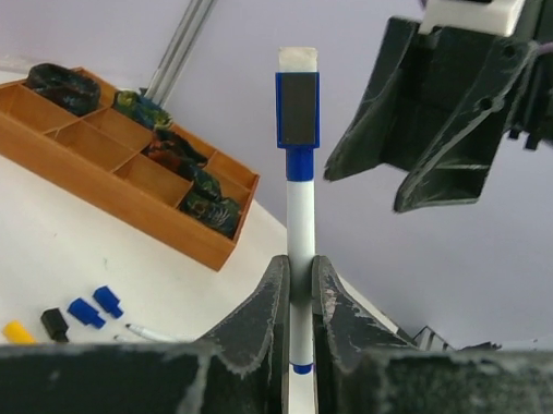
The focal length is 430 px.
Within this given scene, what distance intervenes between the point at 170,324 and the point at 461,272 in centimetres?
51.1

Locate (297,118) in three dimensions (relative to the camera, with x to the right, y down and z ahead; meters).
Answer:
(0.006, -0.027, 0.128)

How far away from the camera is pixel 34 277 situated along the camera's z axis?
40.4 centimetres

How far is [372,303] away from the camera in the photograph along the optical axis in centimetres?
79.7

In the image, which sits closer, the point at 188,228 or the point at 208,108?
the point at 188,228

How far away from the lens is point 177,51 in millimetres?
893

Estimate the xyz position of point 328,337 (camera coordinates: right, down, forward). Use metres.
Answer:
(0.010, 0.025, 0.081)

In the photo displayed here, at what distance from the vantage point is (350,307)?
0.096 meters

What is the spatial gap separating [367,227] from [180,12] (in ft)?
1.841

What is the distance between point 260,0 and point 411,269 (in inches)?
22.86

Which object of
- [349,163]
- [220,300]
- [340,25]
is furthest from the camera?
[340,25]

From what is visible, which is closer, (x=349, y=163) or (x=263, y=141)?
(x=349, y=163)

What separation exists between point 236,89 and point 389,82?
63.1 centimetres

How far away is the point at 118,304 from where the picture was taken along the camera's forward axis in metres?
0.421

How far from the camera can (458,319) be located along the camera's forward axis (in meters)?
0.734

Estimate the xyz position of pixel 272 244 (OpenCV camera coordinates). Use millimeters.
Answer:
(-6, 62, 701)

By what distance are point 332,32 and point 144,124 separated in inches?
14.47

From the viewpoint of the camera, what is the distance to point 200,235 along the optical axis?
0.539 m

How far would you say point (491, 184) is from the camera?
2.224 ft

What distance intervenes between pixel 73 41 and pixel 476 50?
2.257 ft

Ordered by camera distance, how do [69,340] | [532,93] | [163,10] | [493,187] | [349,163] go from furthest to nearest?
[163,10]
[493,187]
[69,340]
[532,93]
[349,163]

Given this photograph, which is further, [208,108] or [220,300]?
[208,108]

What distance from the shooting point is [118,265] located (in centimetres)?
47.5
